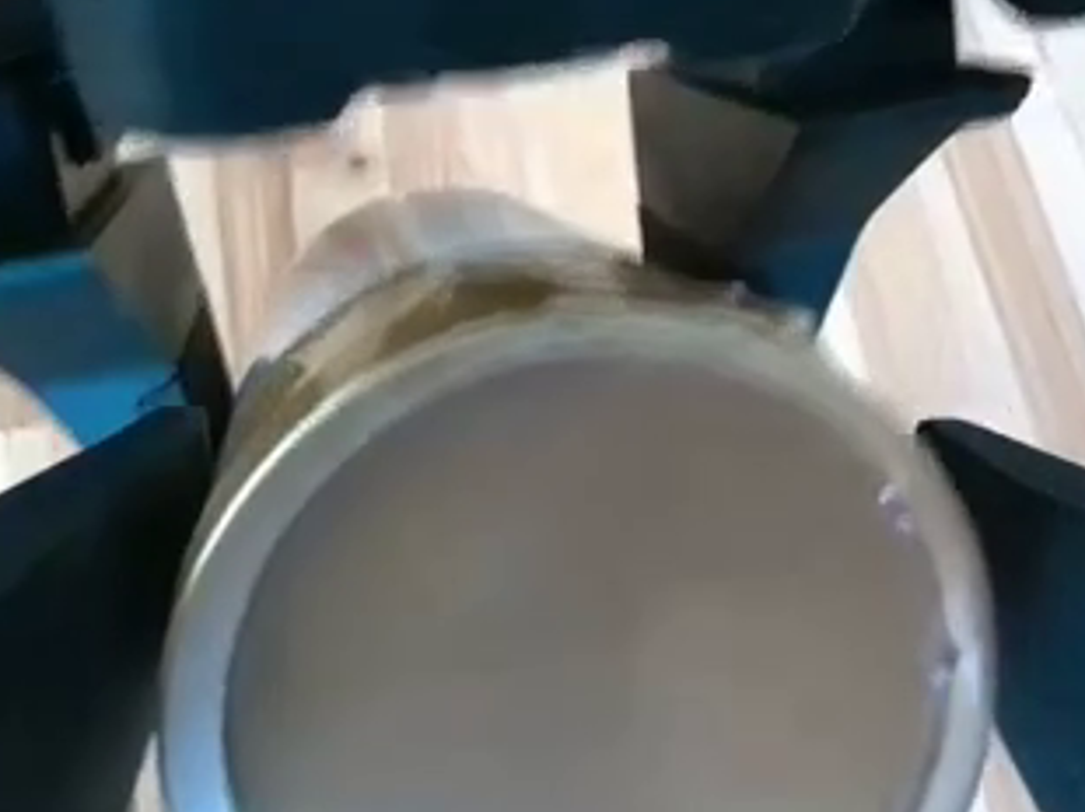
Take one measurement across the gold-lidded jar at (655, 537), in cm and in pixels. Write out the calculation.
Physical span ~ 5.8 cm
Edge pixels: (201, 537), (971, 537)
Apparent span = 971 - 201 = 770 px
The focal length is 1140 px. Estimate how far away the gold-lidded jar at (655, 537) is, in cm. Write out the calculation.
Depth = focal length * physical span / apparent span = 1140 * 5.8 / 770 = 8.6 cm
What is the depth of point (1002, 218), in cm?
35.3
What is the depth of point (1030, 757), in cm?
8.9
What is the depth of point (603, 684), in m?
0.09
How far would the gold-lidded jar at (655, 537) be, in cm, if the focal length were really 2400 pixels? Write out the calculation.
Depth = focal length * physical span / apparent span = 2400 * 5.8 / 770 = 18.1 cm
